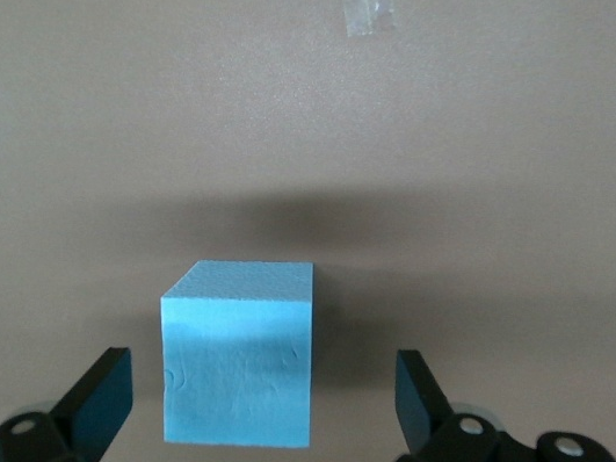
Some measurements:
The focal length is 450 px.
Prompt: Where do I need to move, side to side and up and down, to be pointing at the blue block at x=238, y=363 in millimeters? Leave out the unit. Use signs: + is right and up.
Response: [-11, -8]

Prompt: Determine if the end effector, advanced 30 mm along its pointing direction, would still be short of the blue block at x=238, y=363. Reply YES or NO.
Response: NO

